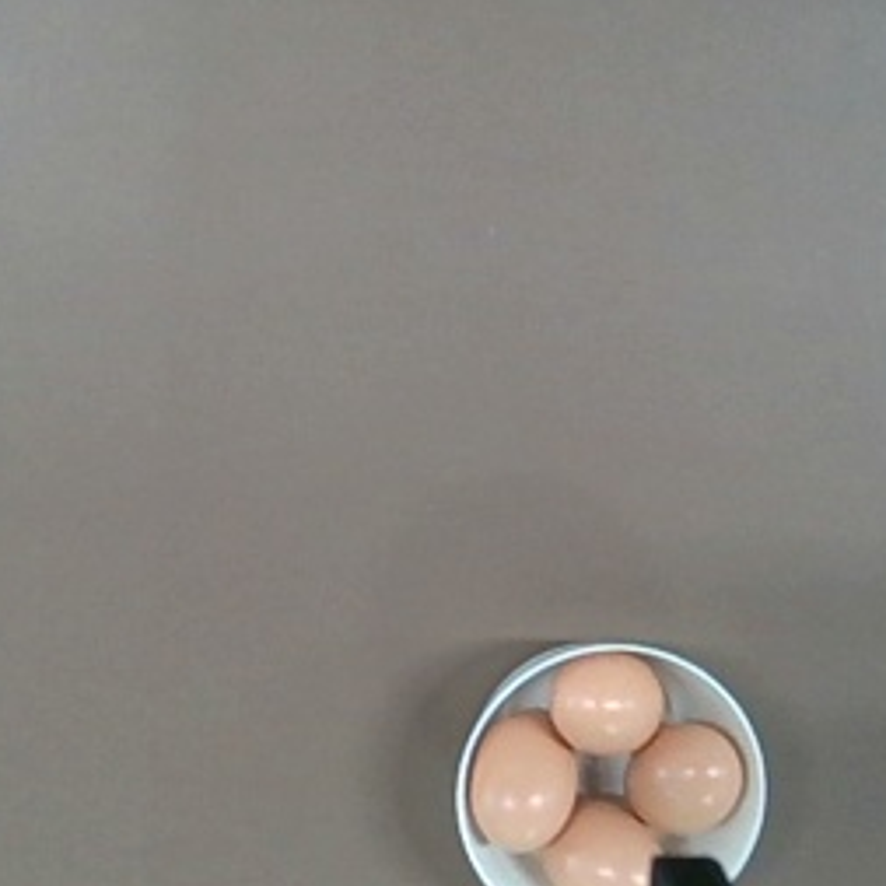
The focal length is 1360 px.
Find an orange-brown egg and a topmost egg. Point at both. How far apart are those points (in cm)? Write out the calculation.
Orange-brown egg: at (527, 772), depth ≈ 51.3 cm
Topmost egg: at (604, 691), depth ≈ 51.2 cm
Offset in the image plane ≈ 4.2 cm
Depth offset = 51.3 - 51.2 = 0.1 cm
Straight-line distance = √(offset in the image plane² + depth offset²) = √(4.2² + 0.1²) = 4.2 cm
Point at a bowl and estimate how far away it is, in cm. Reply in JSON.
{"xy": [698, 698], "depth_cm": 53.1}
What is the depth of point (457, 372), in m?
0.546
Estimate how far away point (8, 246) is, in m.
0.538
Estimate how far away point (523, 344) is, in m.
0.546
